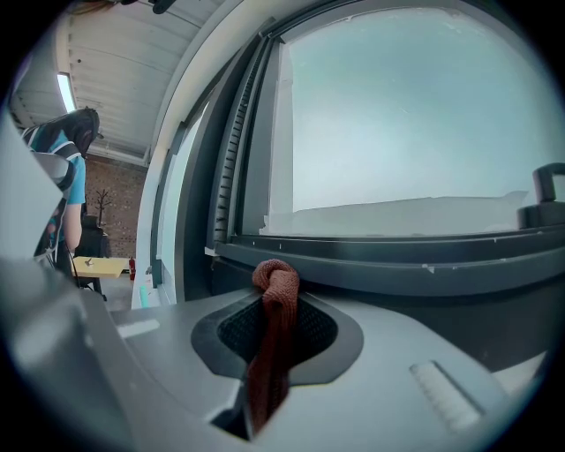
<question>Quick check: how far is the spot at <220, 237> from the cloth @ <275, 285>?</question>
<answer>roughly 4.5 inches</answer>
<question>Quick check: how far is the rail @ <398, 259> from the spot at <360, 108>?</question>
<answer>roughly 8.3 inches</answer>
<question>Quick check: how far is the spot at <215, 222> from the spot at <259, 154>?</question>
<answer>roughly 5.3 inches</answer>
